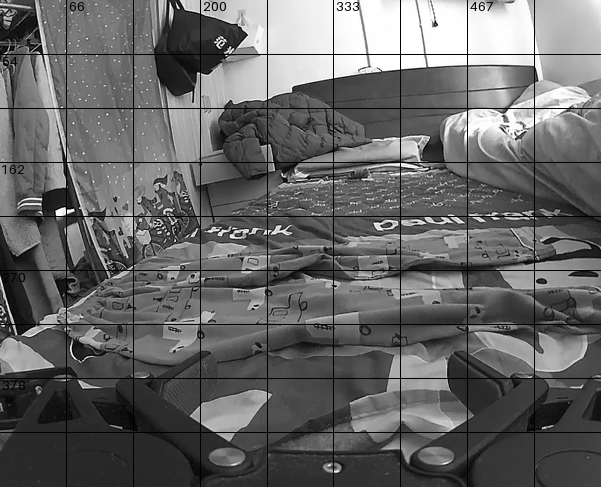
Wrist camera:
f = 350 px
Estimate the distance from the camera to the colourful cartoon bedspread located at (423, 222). 67cm
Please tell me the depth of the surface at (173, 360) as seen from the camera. 29cm
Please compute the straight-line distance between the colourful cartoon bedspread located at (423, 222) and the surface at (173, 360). 53cm
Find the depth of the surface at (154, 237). 123cm
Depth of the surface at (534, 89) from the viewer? 143cm
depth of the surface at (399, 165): 155cm
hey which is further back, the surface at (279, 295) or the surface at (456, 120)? the surface at (456, 120)
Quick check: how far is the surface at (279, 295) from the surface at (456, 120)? 145cm
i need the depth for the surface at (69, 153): 90cm
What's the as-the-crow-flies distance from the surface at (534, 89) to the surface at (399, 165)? 88cm
